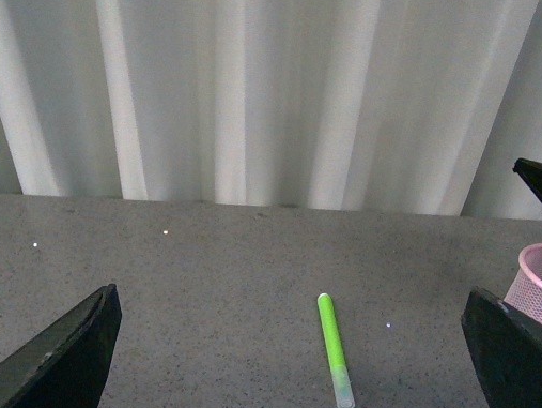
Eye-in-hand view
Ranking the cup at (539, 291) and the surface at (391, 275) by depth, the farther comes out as the surface at (391, 275).
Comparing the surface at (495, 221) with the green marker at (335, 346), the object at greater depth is the surface at (495, 221).
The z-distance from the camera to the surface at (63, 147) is 624 mm.
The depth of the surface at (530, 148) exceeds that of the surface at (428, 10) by 86 mm.
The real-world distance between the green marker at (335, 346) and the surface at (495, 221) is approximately 400 mm.
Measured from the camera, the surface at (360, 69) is 549 mm away.
